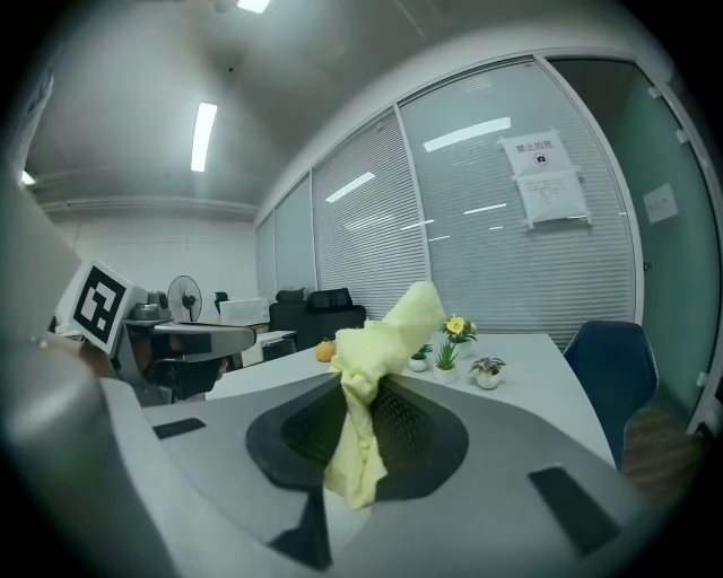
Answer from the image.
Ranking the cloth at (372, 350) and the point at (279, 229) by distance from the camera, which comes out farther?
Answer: The point at (279, 229)
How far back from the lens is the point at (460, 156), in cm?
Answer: Approximately 74.5 cm
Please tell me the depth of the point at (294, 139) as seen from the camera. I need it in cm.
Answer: Approximately 187.3 cm
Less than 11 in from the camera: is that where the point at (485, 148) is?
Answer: No
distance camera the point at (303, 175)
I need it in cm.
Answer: Approximately 180.3 cm
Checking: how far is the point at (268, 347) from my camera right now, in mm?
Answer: Approximately 1119 mm
